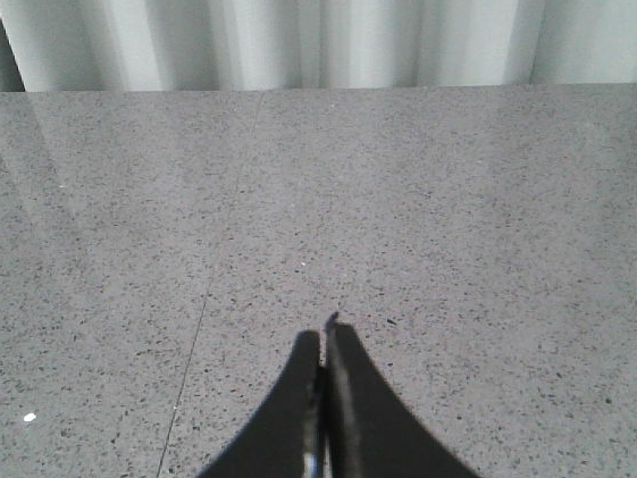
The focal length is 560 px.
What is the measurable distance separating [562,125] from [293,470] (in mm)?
565

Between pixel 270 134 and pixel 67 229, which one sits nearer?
pixel 67 229

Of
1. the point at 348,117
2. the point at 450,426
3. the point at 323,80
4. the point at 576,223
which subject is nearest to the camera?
the point at 450,426

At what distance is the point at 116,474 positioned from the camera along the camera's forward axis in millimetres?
287

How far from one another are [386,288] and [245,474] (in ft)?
1.047

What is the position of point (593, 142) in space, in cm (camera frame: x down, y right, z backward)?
(-9.1, 25.9, -53.0)

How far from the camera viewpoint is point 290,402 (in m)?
0.085

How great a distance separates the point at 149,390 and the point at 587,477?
0.766 feet

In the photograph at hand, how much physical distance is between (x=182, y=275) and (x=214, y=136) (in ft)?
0.668

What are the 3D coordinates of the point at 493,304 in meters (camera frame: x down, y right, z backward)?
(0.043, 0.114, -0.369)

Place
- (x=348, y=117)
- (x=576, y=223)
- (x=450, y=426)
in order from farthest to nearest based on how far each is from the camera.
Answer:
(x=348, y=117) > (x=576, y=223) > (x=450, y=426)

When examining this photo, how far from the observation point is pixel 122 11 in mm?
598

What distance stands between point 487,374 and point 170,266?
0.741 feet

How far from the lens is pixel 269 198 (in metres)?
0.469

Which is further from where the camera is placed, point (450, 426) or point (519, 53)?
point (519, 53)

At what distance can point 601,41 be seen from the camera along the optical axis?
24.48 inches

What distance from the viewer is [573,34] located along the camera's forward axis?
62.8cm

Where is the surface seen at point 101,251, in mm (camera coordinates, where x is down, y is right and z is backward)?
(9, -162, -419)

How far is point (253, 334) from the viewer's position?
0.353m

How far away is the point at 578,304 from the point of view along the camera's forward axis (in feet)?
1.209

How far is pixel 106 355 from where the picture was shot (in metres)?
0.343

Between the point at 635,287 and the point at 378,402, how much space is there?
14.11 inches
